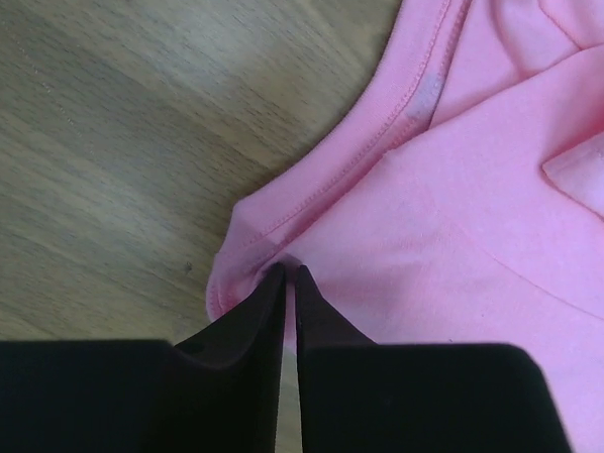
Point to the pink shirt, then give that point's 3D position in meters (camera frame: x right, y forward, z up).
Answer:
(465, 211), at (0.062, 0.148, 0.006)

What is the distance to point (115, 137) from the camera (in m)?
0.13

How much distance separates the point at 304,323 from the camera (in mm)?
90

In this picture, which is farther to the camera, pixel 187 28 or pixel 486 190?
pixel 486 190

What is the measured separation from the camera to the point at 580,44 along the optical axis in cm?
13.8

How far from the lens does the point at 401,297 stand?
0.508ft

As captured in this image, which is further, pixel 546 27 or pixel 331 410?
pixel 546 27

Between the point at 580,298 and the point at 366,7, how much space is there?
149 mm

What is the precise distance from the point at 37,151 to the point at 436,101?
0.14 metres

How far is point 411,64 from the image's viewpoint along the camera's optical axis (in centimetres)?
13.6

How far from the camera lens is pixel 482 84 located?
0.457 ft

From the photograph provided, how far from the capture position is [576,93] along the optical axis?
0.461 ft

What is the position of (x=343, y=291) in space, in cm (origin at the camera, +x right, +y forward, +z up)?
(1.6, 15.2, -2.5)

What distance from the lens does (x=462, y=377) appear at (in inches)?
1.26

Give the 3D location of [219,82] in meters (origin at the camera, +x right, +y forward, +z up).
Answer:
(-0.028, 0.132, 0.048)

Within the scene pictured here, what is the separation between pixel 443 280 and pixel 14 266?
0.16 metres

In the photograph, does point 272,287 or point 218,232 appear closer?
point 272,287

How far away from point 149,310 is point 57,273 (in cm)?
3.5
